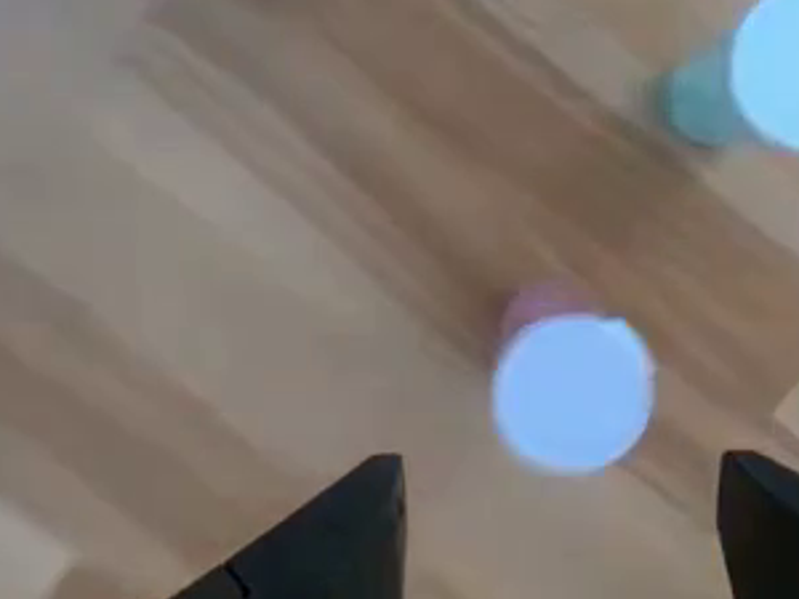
Prompt: In pixel coordinates with the origin at the top-left and y increasing downward, which has the larger y value: the pink vial at column 573, row 387 or the teal vial at column 792, row 65? Return JSON.
Response: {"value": "the pink vial"}

Prompt: If you convert top-origin pixel y to y-up coordinates using y' = height - y, which has the smaller y', the pink vial at column 573, row 387 or the teal vial at column 792, row 65? Return JSON.
Response: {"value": "the pink vial"}

